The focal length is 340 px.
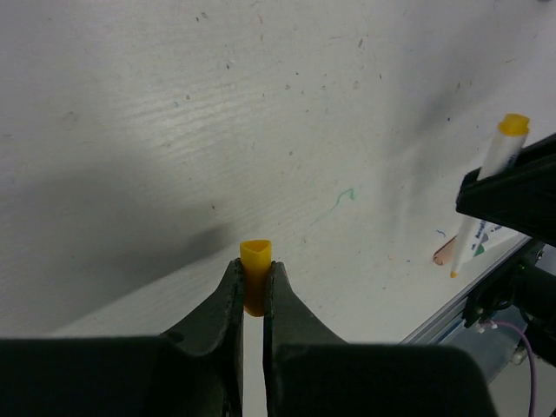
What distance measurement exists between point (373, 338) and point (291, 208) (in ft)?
0.664

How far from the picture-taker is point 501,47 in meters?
0.232

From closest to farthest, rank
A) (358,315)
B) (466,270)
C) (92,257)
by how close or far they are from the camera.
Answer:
(92,257), (358,315), (466,270)

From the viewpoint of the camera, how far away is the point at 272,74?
13.8cm

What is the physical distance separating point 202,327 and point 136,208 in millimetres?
66

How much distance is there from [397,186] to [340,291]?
0.277 ft

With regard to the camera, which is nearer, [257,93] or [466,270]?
[257,93]

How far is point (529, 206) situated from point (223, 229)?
145mm

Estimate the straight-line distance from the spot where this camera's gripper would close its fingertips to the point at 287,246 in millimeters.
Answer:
43

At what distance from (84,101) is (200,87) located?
0.125ft

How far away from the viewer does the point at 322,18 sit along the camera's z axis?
140 millimetres

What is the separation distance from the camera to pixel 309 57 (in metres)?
0.144

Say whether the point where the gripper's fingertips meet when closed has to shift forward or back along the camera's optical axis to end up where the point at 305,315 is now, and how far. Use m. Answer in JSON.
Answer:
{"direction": "back", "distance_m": 0.058}

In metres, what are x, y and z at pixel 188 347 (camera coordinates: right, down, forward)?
(-0.019, 0.027, 0.067)

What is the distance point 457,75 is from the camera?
0.214 metres

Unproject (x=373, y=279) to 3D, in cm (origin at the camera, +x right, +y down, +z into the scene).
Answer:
(7.1, 5.4, 26.7)

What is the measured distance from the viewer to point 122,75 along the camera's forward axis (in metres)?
0.106

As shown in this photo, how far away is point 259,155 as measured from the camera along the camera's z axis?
5.96 inches

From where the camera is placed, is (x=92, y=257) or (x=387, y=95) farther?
(x=387, y=95)

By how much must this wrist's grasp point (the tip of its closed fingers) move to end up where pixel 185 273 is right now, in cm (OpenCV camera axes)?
(-3.7, 0.4, 0.7)

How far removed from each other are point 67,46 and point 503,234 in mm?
429

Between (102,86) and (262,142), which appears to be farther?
(262,142)

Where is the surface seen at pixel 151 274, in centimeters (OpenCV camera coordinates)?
(-5.7, 2.7, 14.5)

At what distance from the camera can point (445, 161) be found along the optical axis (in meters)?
0.252

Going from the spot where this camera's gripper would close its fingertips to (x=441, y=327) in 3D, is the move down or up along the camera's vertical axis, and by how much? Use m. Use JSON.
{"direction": "down", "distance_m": 0.121}

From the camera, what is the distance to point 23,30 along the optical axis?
89mm

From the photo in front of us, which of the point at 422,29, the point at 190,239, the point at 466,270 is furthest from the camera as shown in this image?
the point at 466,270
